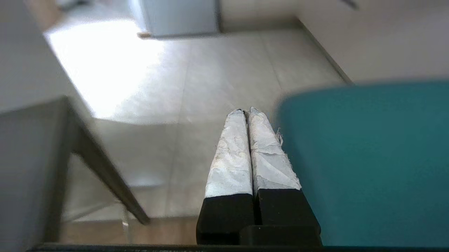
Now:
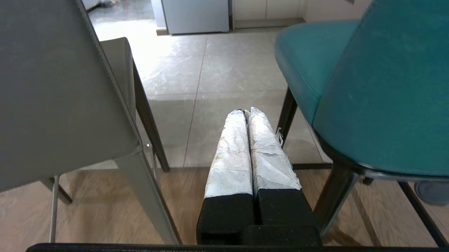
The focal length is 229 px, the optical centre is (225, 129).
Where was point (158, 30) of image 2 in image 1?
[139, 34]
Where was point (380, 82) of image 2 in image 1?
out of view
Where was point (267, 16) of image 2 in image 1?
[258, 16]
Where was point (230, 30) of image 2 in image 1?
[219, 31]
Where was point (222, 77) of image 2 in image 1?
[211, 92]
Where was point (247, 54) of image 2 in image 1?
[237, 61]
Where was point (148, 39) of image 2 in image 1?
[128, 44]
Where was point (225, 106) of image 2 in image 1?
[213, 131]
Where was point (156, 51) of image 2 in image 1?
[137, 59]
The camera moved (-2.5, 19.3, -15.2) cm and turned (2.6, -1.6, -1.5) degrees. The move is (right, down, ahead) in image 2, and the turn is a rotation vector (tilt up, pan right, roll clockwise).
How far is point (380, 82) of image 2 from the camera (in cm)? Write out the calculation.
Match in image 1: out of view, so can't triangulate
Depth ≈ 20.2 cm
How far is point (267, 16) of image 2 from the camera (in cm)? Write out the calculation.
Match in image 1: (258, 16)
Lens distortion: small
With the camera's turn undone = (258, 16) rotated by (-2.6, 1.6, 1.5) degrees = (267, 29)
Disparity in y = 29 - 16 = 13 px
Pixels from centre = 29 - 129 = -100 px
Depth = (focal length * move down - pixels from centre * move ahead) / disparity = (229 * 19.3 - (-100) * (-15.2)) / 13 = (4419.7 - 1520) / 13 = 2899.7 / 13 = 223.1 cm
